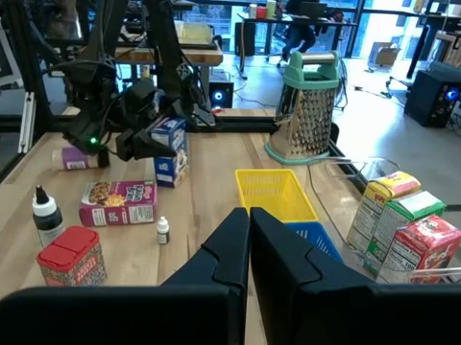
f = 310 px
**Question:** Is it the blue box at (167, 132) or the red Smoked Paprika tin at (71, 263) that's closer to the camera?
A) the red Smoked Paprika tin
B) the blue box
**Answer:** A)

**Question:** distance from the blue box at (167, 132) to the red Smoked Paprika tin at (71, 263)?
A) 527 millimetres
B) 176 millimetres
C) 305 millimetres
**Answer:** C)

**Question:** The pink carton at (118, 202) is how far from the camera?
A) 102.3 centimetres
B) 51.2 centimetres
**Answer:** B)

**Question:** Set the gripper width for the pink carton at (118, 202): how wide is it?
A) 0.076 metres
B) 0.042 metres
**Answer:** A)

